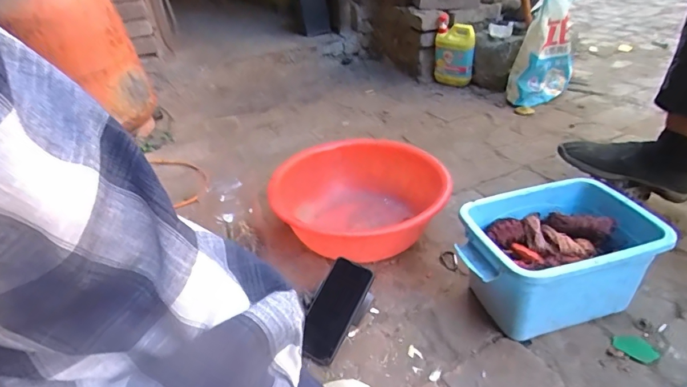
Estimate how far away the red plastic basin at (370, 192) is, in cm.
93.8
